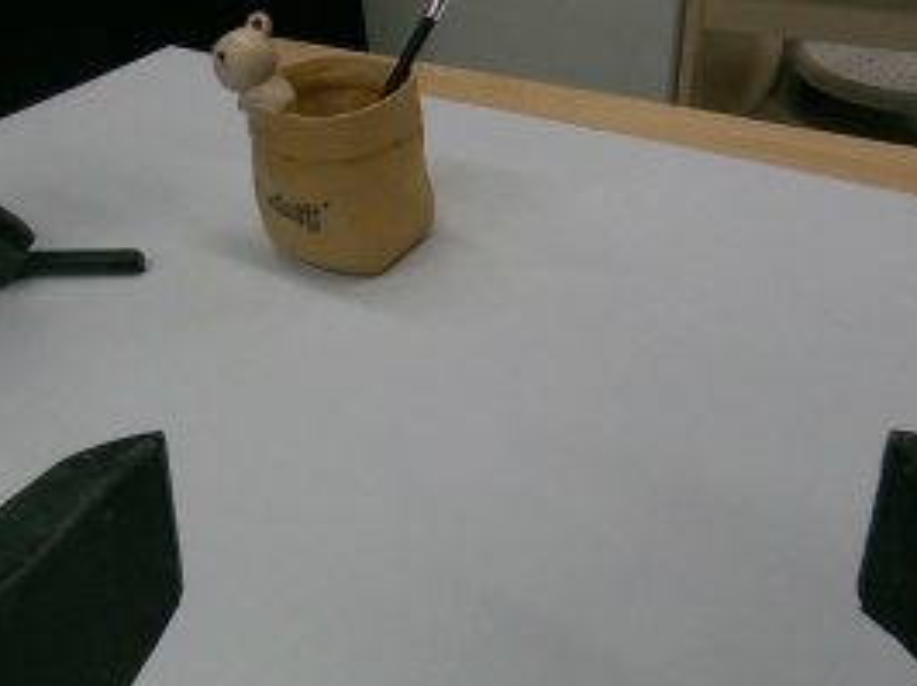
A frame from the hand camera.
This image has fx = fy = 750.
check: width of the tan pen pouch < 6 inches?
[A] No
[B] Yes
Answer: [B]
How far is the tan pen pouch from me, looking through this camera?
[A] 12 inches
[B] 42 inches
[C] 23 inches
Answer: [A]
